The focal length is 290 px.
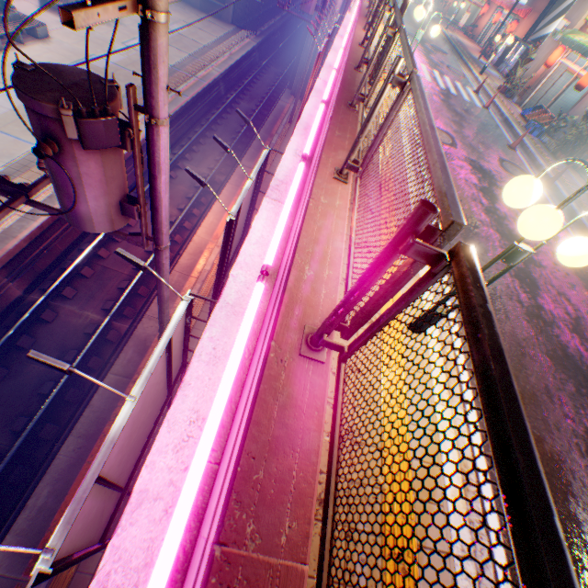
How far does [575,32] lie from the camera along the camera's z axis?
14.8m

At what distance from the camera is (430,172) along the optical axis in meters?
1.71

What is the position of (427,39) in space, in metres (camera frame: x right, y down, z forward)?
(10.65, -20.24, 23.42)

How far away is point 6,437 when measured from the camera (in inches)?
296

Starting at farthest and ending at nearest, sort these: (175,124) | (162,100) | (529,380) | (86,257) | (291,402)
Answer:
(175,124), (86,257), (529,380), (162,100), (291,402)

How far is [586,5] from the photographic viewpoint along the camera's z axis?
1480 centimetres

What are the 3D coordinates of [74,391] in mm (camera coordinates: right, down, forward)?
(-6294, 2811, 8445)

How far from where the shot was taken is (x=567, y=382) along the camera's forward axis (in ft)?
15.8

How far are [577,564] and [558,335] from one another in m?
3.70

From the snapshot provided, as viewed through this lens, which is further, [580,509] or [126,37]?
[126,37]

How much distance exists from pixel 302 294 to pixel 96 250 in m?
11.7

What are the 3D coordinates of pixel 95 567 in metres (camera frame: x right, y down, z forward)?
(-4.02, 5.52, 5.94)

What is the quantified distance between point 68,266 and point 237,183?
8058mm

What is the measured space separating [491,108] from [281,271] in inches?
755

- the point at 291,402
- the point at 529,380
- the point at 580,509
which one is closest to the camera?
the point at 291,402

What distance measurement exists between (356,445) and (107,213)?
3971 millimetres

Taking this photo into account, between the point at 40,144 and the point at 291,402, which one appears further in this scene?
the point at 40,144

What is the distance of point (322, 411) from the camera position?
6.34 feet

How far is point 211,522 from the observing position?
5.45ft

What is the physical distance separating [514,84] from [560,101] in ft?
9.11

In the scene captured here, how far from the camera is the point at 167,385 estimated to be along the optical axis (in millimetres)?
4543

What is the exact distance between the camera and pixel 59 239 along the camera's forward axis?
1066 centimetres

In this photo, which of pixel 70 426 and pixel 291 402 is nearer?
pixel 291 402
